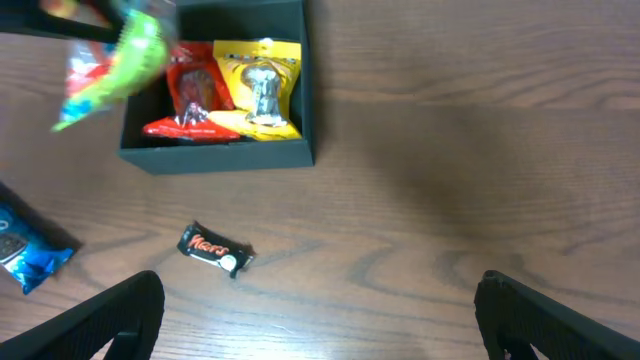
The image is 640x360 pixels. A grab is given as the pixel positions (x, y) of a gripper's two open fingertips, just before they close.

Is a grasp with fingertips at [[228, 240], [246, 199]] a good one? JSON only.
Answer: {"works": false, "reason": "misses"}

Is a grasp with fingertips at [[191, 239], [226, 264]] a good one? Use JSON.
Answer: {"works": false, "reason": "too_narrow"}

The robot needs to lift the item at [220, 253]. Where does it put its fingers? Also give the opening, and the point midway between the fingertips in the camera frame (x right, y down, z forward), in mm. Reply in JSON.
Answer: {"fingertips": [[201, 270], [221, 235]], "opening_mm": 44, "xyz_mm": [-119, 84, 366]}

